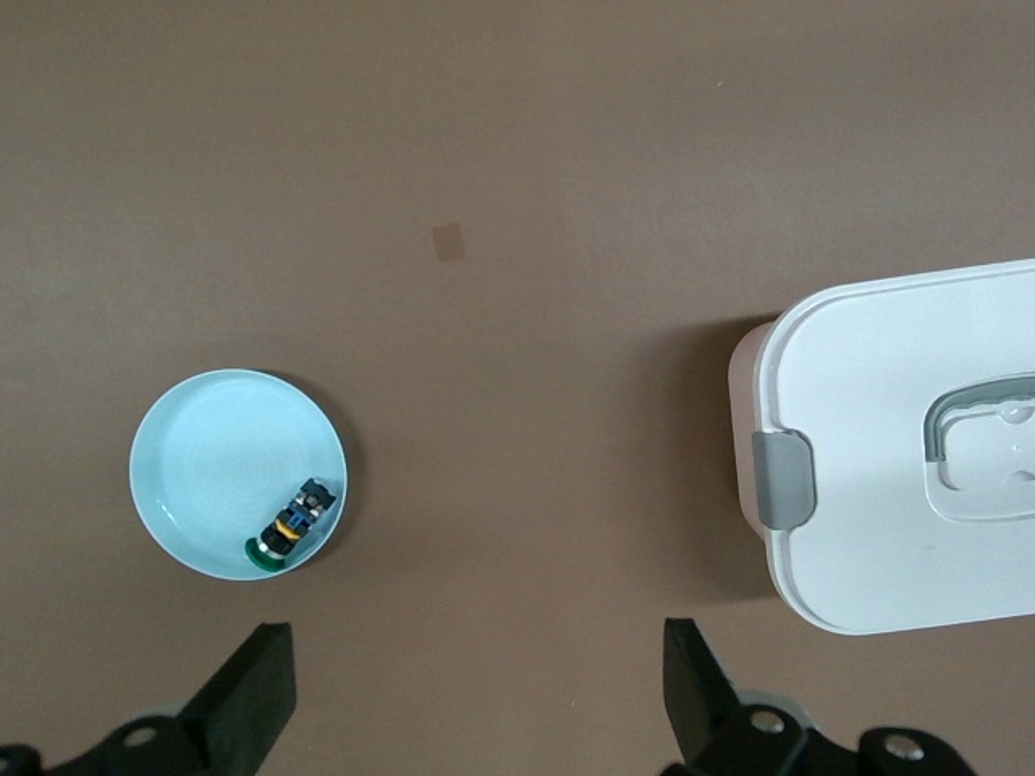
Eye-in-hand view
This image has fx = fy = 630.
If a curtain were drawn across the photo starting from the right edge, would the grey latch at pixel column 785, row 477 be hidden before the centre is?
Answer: yes
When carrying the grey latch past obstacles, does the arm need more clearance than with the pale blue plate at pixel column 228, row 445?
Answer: no
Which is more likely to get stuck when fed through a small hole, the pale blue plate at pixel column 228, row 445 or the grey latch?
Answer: the pale blue plate
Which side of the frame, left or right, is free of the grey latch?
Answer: left
